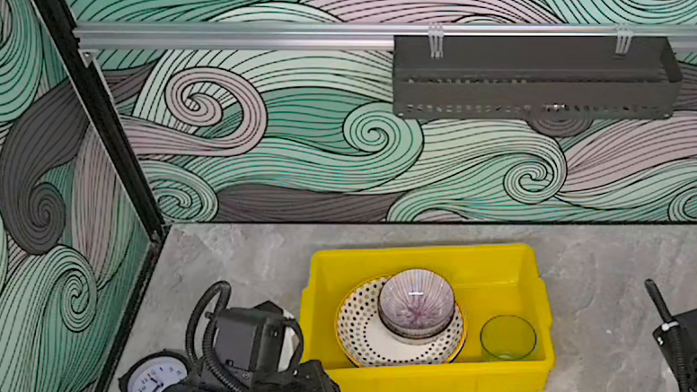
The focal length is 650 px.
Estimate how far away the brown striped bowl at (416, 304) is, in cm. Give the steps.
Real size ~ 11.9 cm
Opposite edges: (377, 304), (454, 304)
Size in pixels = 454 - 377 = 77 px
Distance from the camera = focal length * real size / size in pixels = 650 * 11.9 / 77 = 100.5 cm
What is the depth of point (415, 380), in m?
0.99
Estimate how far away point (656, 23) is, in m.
0.97
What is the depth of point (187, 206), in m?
1.25
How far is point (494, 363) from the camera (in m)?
0.95
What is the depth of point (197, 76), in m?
1.04
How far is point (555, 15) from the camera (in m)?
0.96
